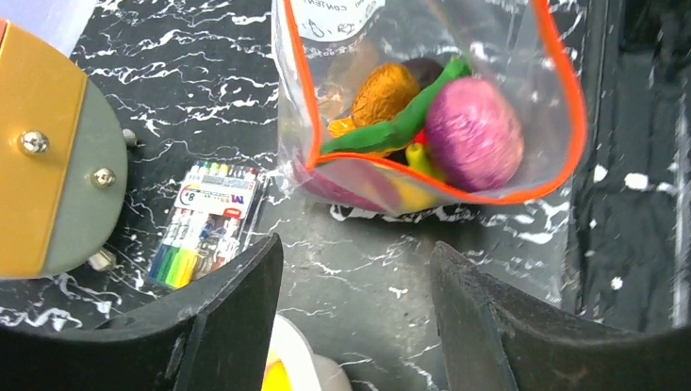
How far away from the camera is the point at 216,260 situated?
41.5cm

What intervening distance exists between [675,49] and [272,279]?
1.380ft

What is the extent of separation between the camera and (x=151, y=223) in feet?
1.54

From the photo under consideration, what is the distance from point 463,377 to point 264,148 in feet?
1.28

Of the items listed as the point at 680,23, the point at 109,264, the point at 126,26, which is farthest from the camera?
the point at 126,26

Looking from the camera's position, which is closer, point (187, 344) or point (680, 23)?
point (187, 344)

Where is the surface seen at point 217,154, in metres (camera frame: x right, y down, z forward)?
(-0.147, -0.047, 0.474)

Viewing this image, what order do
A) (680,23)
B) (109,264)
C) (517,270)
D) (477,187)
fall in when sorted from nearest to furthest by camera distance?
(477,187), (517,270), (680,23), (109,264)

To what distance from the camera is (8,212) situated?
1.128 ft

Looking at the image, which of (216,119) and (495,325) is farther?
(216,119)

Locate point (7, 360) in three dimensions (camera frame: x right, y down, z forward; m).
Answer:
(-0.034, 0.016, 0.041)

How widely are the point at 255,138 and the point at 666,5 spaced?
43.1cm

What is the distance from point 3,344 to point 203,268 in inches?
15.57

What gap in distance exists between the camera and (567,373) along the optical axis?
49 millimetres

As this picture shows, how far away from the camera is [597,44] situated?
0.38 m

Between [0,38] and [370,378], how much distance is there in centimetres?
43.6

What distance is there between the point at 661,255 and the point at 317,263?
0.944 feet

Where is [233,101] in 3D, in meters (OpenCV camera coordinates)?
(-0.134, -0.113, 0.496)

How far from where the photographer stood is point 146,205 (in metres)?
0.48

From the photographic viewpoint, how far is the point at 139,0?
62.7cm

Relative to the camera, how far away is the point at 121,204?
1.513 ft

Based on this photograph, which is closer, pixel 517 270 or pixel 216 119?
pixel 517 270

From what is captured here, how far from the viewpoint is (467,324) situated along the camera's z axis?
0.312 ft
